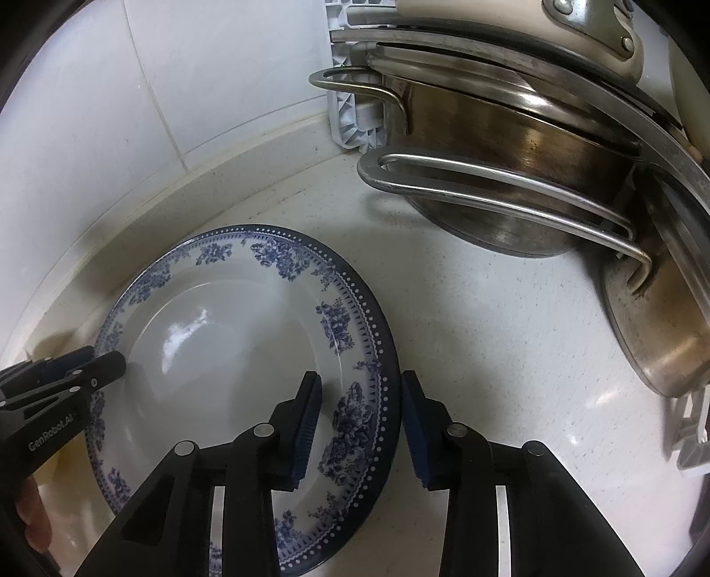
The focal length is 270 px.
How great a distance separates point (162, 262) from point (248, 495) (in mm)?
181

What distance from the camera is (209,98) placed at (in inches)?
5.33

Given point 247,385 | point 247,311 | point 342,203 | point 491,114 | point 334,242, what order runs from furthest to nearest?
point 342,203
point 334,242
point 247,311
point 247,385
point 491,114

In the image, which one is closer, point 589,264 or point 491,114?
point 491,114

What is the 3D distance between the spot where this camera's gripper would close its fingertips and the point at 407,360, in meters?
0.024

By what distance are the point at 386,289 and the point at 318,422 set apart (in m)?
0.080

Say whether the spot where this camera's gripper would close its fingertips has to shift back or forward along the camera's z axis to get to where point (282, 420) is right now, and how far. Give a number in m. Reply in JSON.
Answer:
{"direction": "back", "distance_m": 0.047}

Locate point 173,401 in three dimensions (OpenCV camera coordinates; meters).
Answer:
(-0.106, 0.055, 0.123)

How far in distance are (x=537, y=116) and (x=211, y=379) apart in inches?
8.09

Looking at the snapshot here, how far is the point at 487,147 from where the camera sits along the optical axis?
107mm

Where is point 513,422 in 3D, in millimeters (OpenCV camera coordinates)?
(75, 57, 109)

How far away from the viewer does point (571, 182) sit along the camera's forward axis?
0.318 feet

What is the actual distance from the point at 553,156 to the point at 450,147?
5.4 centimetres

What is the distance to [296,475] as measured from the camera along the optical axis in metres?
0.067

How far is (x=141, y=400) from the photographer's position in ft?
0.403

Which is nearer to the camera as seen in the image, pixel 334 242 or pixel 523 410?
pixel 523 410

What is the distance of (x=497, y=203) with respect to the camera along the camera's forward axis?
0.089 m

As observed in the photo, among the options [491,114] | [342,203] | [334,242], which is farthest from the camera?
[342,203]

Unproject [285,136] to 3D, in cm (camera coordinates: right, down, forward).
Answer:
(-6.1, -14.0, 19.1)

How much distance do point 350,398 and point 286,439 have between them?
0.043m

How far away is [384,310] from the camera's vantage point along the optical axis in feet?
0.479

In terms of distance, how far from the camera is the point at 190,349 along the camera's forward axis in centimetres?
13.9

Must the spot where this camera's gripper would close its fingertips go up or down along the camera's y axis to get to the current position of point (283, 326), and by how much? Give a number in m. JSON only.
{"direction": "up", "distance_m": 0.025}

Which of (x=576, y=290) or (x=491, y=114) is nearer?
(x=491, y=114)

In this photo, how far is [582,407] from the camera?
0.345ft

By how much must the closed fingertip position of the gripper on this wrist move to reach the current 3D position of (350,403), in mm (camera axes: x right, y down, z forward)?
(-5, 5, -18)

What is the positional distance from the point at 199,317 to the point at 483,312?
0.167 metres
